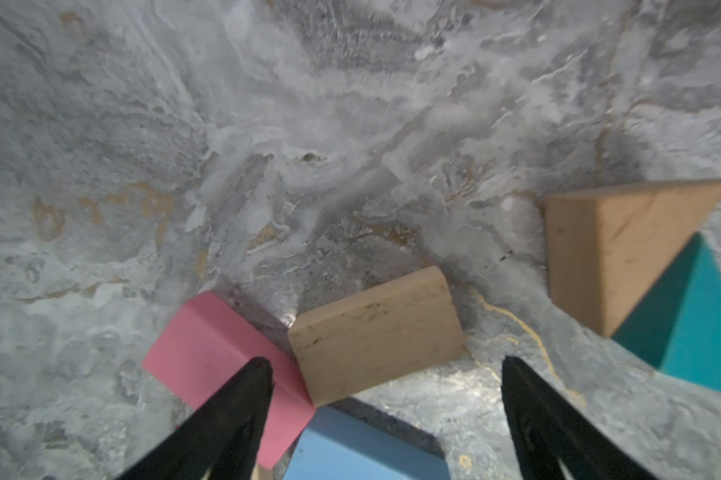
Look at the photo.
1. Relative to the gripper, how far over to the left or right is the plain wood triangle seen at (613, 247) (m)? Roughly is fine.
My estimate is 0.07 m right.
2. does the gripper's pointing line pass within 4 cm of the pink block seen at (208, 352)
no
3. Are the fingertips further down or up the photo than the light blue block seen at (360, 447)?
In the photo, the fingertips appear further up.
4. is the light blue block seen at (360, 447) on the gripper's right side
no
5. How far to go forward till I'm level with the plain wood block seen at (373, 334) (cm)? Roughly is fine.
Roughly 1 cm.
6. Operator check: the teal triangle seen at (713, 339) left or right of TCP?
Easy: right.
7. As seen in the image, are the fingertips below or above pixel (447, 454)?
In the image, the fingertips are above pixel (447, 454).
